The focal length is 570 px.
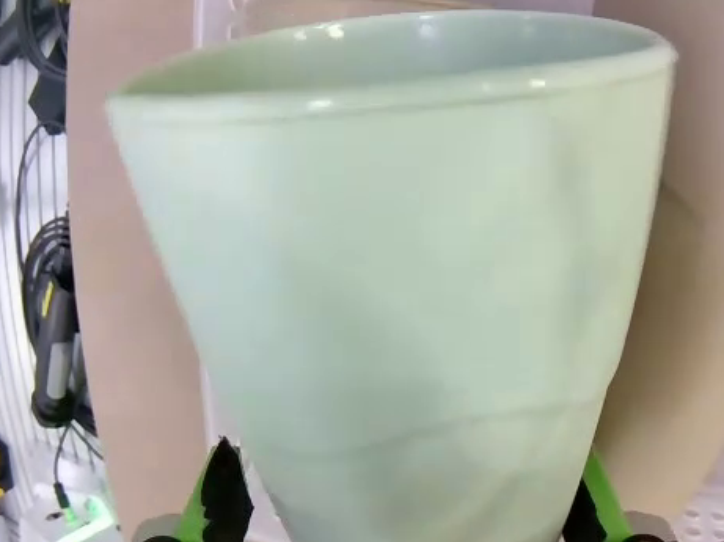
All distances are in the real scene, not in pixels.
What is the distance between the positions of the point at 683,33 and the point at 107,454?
382 millimetres

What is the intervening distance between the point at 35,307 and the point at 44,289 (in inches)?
1.39

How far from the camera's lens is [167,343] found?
0.975ft

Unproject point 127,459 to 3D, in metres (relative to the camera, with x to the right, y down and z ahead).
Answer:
(-0.152, 0.120, 0.335)

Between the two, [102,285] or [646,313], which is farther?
[102,285]

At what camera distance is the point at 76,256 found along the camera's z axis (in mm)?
321

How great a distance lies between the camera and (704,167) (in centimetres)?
10.5

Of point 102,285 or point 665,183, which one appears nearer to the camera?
point 665,183

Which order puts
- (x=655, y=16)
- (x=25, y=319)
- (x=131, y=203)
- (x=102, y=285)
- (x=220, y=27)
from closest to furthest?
(x=655, y=16) → (x=220, y=27) → (x=131, y=203) → (x=102, y=285) → (x=25, y=319)

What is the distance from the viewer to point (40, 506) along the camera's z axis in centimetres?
59.1

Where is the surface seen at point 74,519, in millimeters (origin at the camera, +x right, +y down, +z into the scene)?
(-326, 273, 543)

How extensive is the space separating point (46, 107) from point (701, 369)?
1.918 feet

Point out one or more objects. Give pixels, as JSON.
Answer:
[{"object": "mint cup", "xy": [410, 314]}]

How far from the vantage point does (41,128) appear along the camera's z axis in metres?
0.528

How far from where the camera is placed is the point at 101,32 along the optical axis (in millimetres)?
284

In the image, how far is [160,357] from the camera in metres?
0.301

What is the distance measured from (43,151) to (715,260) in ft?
1.989

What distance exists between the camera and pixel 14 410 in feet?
2.114
